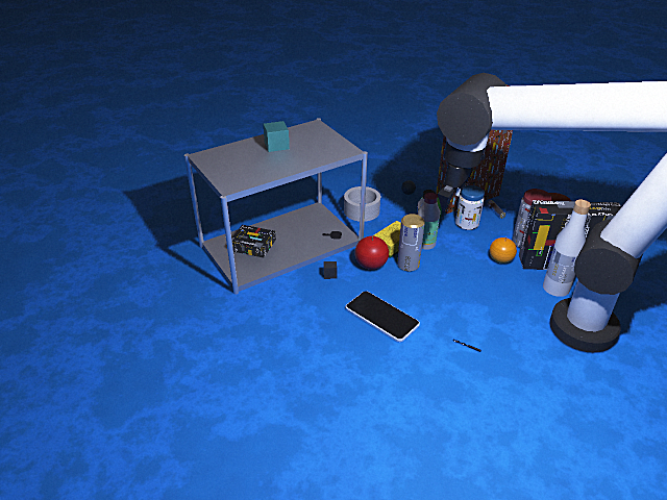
Find the distance between the can at pixel 411,242 and the camera.
(a) 2.61 m
(b) 0.69 m
(c) 1.34 m
-> (c)
What distance is the surface at 363,315 from the camera at?
(a) 1.27 m
(b) 0.30 m
(c) 0.62 m
-> (a)
please estimate depth for the bottle at pixel 430,219
(a) 1.41 m
(b) 2.73 m
(c) 0.37 m
(d) 0.72 m
-> (a)
How far from the bottle at pixel 430,219 is the can at pixel 411,242?
(a) 0.10 m
(b) 0.04 m
(c) 0.07 m
-> (a)
